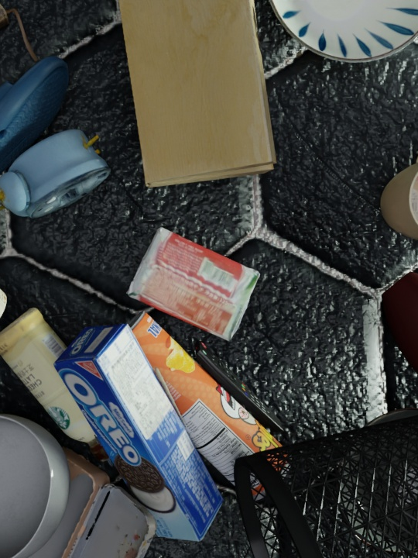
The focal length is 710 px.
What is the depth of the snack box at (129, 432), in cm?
66.9
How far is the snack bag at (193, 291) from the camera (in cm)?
71.3
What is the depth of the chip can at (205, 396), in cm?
70.8
